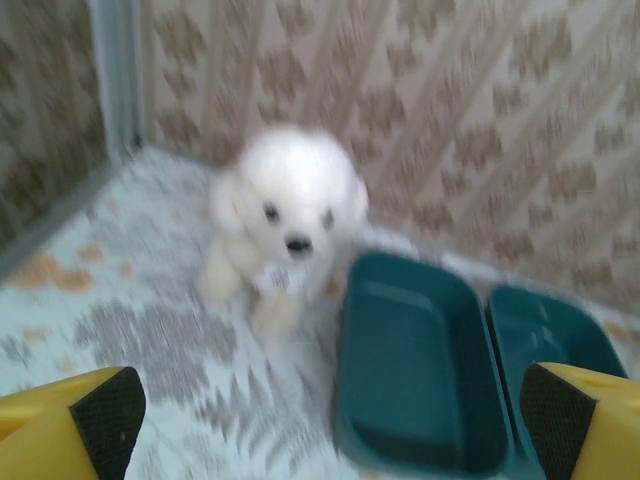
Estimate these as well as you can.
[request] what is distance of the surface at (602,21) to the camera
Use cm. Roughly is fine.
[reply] About 42 cm from the camera.
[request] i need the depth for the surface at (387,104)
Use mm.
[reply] Estimated at 520 mm.
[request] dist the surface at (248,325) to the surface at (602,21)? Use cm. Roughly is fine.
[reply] That's roughly 51 cm.
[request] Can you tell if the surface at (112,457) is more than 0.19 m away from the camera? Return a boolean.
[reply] false
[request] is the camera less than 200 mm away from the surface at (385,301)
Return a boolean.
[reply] false
